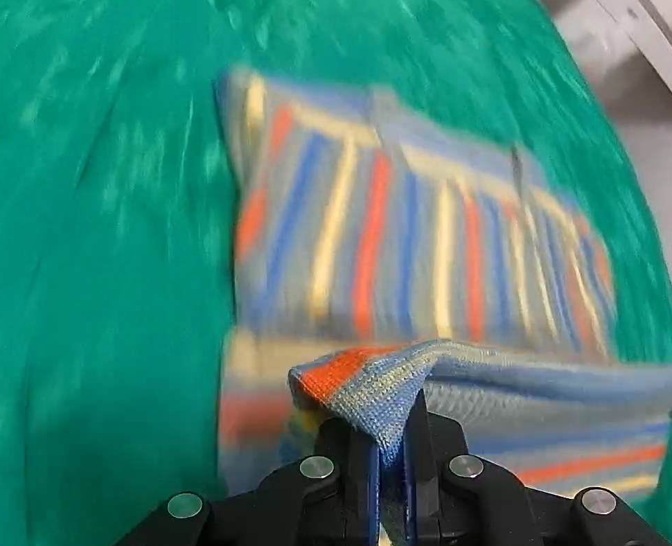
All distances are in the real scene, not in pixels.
For the log: distance between pixel (551,231) and pixel (220,228)? No need to be exact. 0.30 m
Pixel (577,82) vs pixel (286,253), which is nearer the lens? pixel (286,253)
I need to know: is pixel (551,231) over 0.6 m from the camera? Yes or no? no
What's nearer the camera in this picture, pixel (144,400) or pixel (139,73)? pixel (144,400)
What's the distance to pixel (220,228) from the camera position? No need to be exact. 0.21 m
